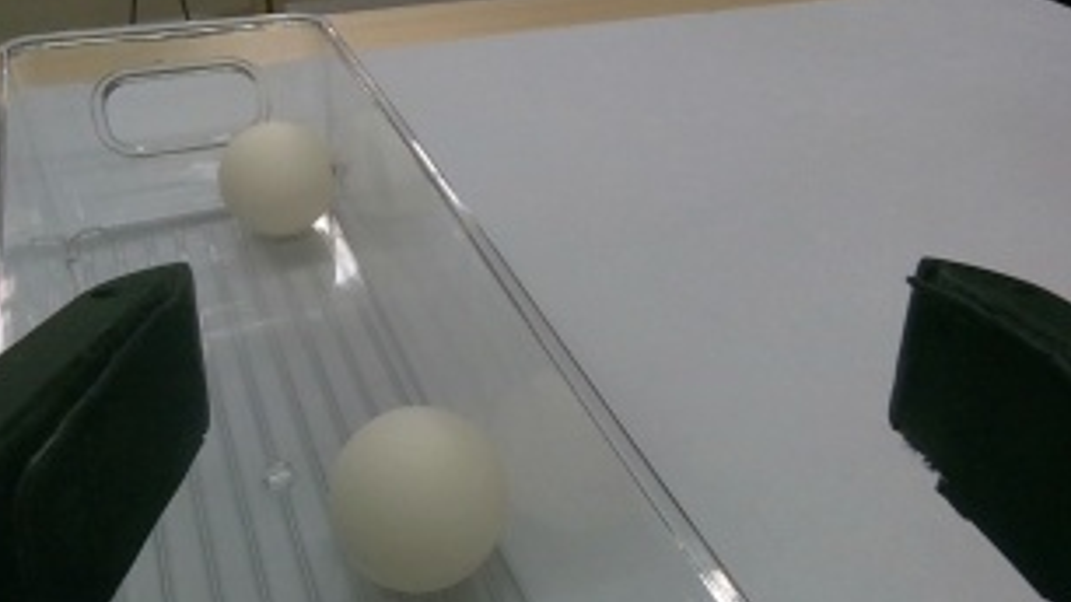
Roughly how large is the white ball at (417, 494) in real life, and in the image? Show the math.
Physical span ≈ 3.8 cm
Edge pixels: (391, 415), (447, 585)
Apparent span = √((447 - 391)² + (585 - 415)²) = 179 px
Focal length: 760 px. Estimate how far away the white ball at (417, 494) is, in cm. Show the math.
Distance from the camera = focal length × physical span / apparent span = 760 × 3.8 / 179 = 16.1 cm
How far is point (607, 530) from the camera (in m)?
0.20
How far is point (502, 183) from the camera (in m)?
0.32
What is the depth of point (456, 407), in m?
0.22
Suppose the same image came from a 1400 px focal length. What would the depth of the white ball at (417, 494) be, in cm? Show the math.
Distance from the camera = focal length × physical span / apparent span = 1400 × 3.8 / 179 = 29.7 cm
